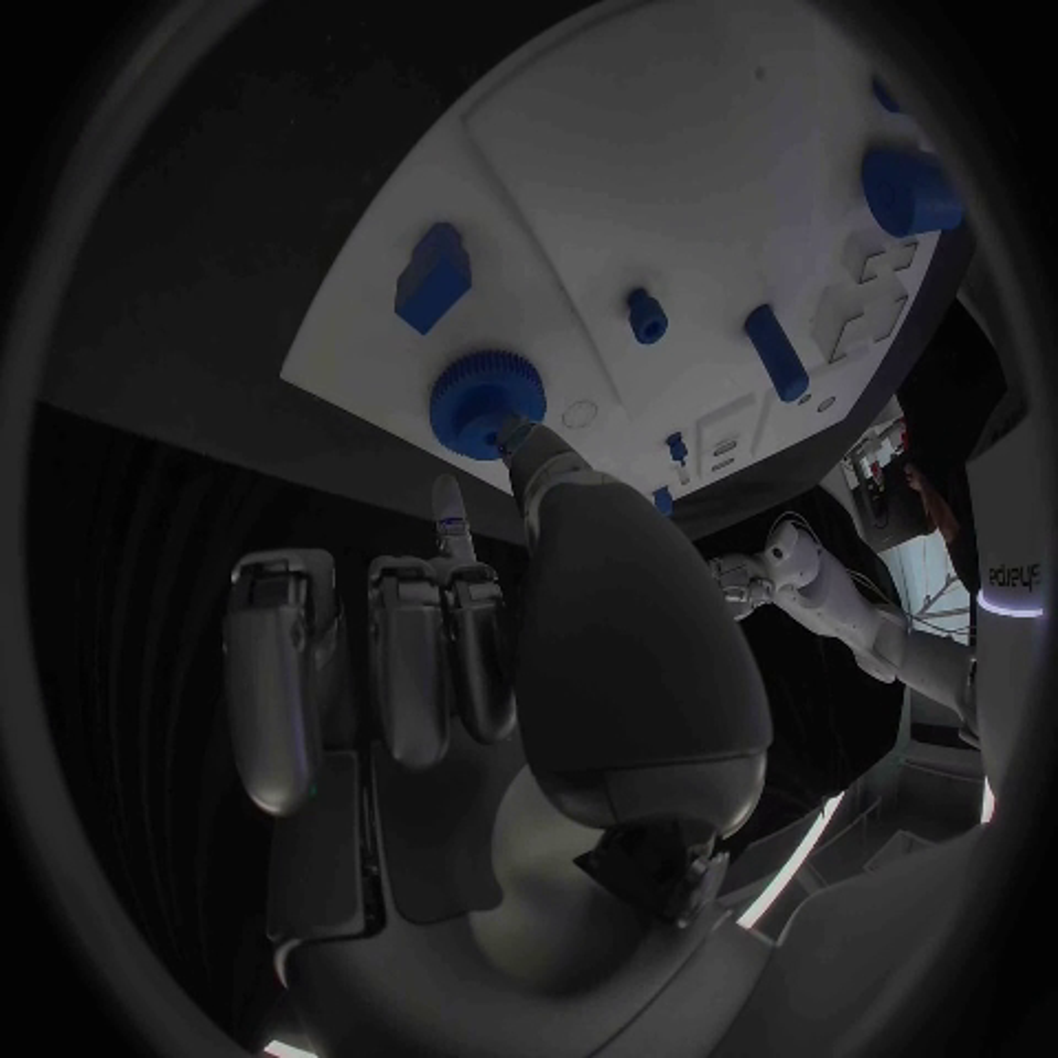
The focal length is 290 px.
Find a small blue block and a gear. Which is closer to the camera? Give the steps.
Small blue block: pixel (433, 272), depth ~ 6.8 cm
Gear: pixel (486, 402), depth ~ 13.2 cm
Depths: 6.8 < 13.2
Closer to the camera: small blue block
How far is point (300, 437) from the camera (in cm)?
14.4
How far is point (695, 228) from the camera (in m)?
0.072
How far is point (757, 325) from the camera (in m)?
0.101
